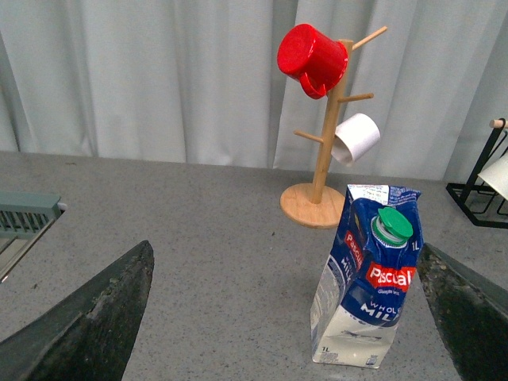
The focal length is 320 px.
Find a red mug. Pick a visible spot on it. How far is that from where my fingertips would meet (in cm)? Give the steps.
Where the fingertips would meet: pixel (285, 253), depth ≈ 10.2 cm
Red mug: pixel (313, 59), depth ≈ 39.6 cm
Forward = object depth - fingertip depth = 39.6 - 10.2 = 29.4 cm
Right of the fingertips ≈ 6.4 cm
Down from the fingertips ≈ -18.9 cm
Total distance = √(forward² + right² + down²) = √(29.4² + 6.4² + (-18.9)²) = 35.5 cm
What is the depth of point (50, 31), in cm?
59.7
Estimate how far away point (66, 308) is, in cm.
6.8
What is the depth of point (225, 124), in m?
0.675
